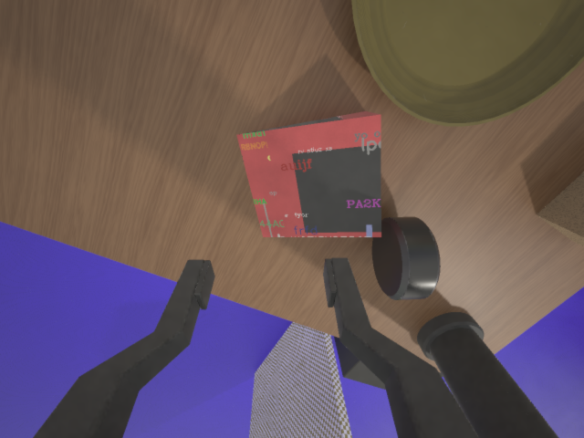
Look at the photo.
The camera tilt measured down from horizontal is 63°.
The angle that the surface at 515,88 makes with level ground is 32°.
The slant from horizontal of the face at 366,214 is 18°.
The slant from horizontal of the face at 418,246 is 49°.
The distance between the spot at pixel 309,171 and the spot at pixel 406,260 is 12.0 cm.
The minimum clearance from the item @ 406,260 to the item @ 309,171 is 0.7 cm.
